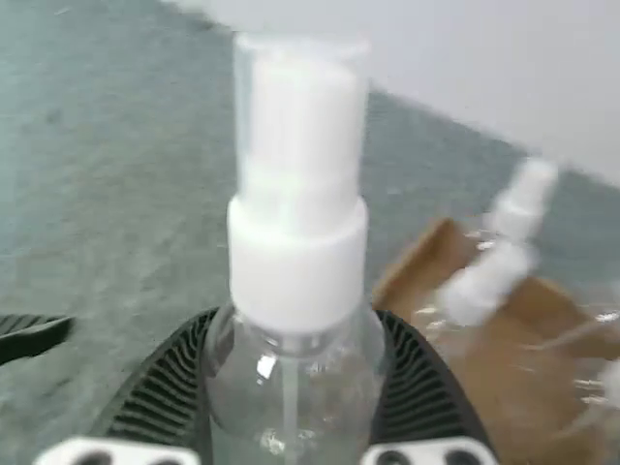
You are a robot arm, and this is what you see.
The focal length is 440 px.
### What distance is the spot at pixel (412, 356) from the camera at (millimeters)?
101

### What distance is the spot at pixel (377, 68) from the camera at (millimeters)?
454

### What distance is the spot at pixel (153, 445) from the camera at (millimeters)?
74

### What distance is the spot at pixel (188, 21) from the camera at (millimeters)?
529

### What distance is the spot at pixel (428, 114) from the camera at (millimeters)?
458

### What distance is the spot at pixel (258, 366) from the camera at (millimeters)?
93

